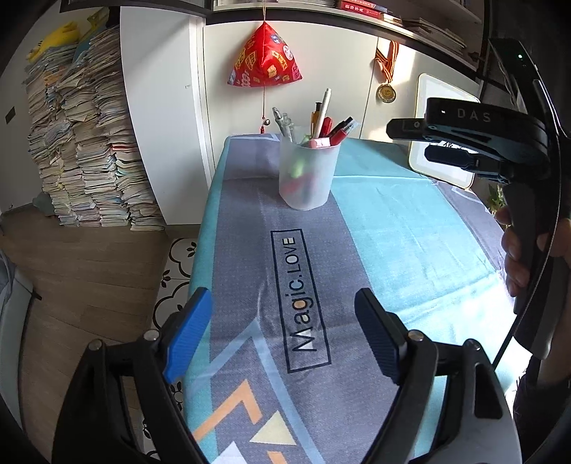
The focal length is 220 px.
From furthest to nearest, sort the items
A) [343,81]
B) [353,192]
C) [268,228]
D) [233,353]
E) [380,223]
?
1. [343,81]
2. [353,192]
3. [380,223]
4. [268,228]
5. [233,353]

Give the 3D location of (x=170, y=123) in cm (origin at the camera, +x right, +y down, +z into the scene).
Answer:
(-35.6, -33.7, 54.3)

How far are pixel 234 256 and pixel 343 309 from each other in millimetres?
127

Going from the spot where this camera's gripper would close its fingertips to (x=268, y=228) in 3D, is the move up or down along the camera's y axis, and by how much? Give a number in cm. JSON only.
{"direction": "up", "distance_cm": 4.0}

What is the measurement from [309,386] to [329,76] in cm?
72.4

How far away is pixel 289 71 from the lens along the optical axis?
0.461 metres

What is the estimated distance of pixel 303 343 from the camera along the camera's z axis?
0.575ft

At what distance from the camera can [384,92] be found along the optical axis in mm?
558

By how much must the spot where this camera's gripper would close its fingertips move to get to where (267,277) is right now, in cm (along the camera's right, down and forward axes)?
(-2.0, 1.1, 9.0)

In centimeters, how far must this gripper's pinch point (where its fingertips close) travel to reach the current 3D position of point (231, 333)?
8.7

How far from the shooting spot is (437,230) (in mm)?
290

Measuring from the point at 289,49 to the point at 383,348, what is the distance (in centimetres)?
63.4

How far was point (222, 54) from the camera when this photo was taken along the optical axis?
0.453 meters

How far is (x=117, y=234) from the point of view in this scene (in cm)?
89.1

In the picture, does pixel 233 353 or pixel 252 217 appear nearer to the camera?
pixel 233 353

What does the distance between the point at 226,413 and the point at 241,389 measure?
2.6 centimetres

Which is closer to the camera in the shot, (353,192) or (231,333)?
(231,333)

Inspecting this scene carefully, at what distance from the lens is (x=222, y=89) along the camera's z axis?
541 millimetres

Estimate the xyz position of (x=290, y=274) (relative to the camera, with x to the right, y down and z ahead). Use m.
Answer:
(0.004, 0.043, 0.226)

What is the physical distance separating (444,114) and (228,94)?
65.0cm

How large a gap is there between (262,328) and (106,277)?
968mm

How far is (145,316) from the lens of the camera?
64.7cm

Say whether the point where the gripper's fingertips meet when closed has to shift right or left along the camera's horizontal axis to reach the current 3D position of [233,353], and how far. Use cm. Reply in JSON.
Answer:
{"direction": "left", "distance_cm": 4.5}

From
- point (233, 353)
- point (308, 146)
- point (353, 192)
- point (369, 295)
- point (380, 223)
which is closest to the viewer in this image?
point (369, 295)

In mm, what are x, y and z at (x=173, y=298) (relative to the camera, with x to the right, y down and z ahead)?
(-422, 244, 714)

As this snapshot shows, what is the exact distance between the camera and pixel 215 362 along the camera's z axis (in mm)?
157

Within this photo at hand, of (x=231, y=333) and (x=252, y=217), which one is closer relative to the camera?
(x=231, y=333)
